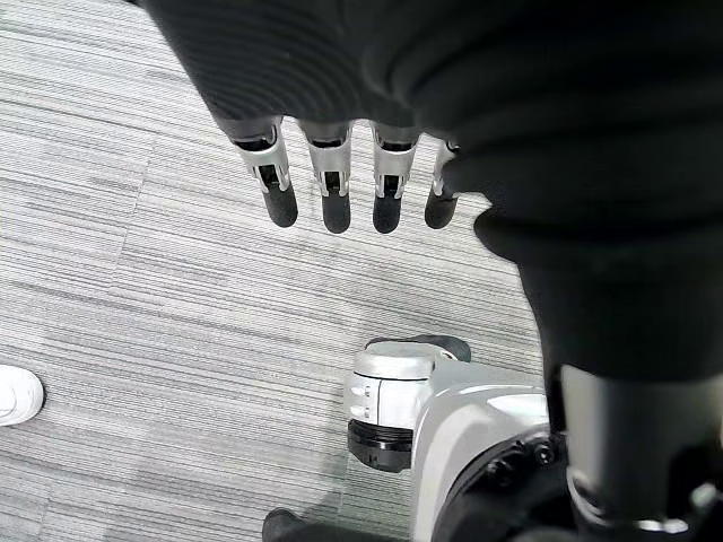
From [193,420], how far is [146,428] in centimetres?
7.8

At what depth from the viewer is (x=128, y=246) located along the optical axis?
60.8 cm

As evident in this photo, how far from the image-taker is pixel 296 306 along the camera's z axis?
61.6cm

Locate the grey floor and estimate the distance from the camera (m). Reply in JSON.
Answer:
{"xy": [137, 294], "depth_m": 0.599}

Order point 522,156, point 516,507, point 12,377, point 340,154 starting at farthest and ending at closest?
point 12,377, point 340,154, point 516,507, point 522,156

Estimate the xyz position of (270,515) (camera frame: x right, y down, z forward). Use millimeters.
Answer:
(-168, 391, 570)

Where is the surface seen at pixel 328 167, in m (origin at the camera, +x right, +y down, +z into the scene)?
(-0.023, -0.060, 0.179)

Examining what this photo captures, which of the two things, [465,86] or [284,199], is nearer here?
[465,86]

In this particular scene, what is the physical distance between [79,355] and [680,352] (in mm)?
769

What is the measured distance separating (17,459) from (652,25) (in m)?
0.880

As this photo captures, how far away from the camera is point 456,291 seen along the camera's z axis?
0.639 metres

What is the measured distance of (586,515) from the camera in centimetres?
8.3

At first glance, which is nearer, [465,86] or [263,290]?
[465,86]

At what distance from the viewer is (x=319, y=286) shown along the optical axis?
2.043 feet

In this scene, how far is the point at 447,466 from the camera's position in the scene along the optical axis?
183mm

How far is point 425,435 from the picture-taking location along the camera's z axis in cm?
23.1

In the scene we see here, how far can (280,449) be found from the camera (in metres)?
0.589

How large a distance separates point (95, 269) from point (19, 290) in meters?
0.132
